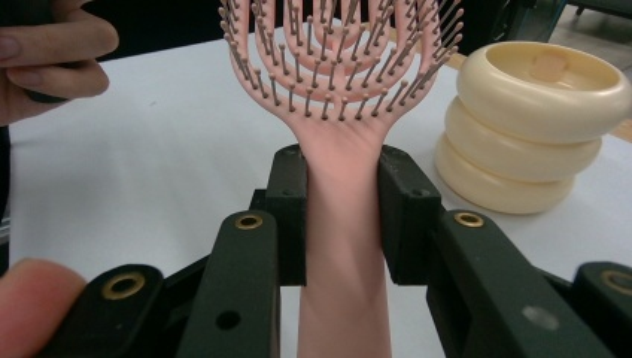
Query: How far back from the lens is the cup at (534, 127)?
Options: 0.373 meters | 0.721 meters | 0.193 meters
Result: 0.193 meters
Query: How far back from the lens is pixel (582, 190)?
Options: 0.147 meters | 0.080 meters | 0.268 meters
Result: 0.268 meters
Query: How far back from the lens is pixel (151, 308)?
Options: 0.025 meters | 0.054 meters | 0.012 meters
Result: 0.054 meters
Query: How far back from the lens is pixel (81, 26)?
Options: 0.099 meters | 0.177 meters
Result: 0.177 meters
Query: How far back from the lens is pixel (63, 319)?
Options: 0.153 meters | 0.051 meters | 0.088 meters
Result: 0.051 meters
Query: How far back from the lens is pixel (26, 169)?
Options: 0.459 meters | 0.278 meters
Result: 0.278 meters
